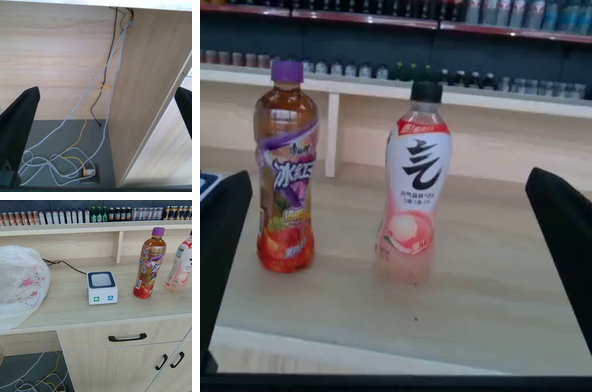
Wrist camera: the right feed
distance camera the purple-capped tea bottle @ (286,165)
In centimetres, please. No need to be exact.
=> Along the camera's viewing axis, the purple-capped tea bottle @ (286,165) is 33 centimeters out.
What's the range from the camera to the black-capped pink-and-white bottle @ (416,182), in centimetres? No need to be exact.
=> The depth of the black-capped pink-and-white bottle @ (416,182) is 35 centimeters.
The black-capped pink-and-white bottle @ (416,182) width, in centimetres? No need to be exact.
=> The breadth of the black-capped pink-and-white bottle @ (416,182) is about 6 centimeters.
Checking: how far is the purple-capped tea bottle @ (286,165) from the black-capped pink-and-white bottle @ (416,182), in centimetres? No need to be exact.
=> Measured point to point, the purple-capped tea bottle @ (286,165) and the black-capped pink-and-white bottle @ (416,182) are 13 centimeters apart.
What would a ruler say the black-capped pink-and-white bottle @ (416,182) is, lengthwise, in centimetres? No need to be exact.
=> The longest side of the black-capped pink-and-white bottle @ (416,182) is approximately 20 centimeters.
